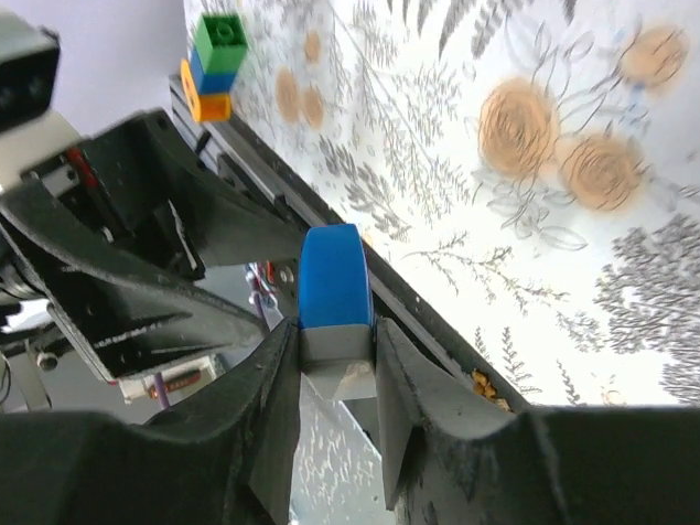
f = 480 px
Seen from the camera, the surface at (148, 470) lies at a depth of 0.039 metres.
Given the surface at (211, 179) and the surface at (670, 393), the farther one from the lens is the surface at (211, 179).
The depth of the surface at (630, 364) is 0.182 metres.
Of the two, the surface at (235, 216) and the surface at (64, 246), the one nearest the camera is the surface at (64, 246).
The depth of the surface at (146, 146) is 0.264 metres.
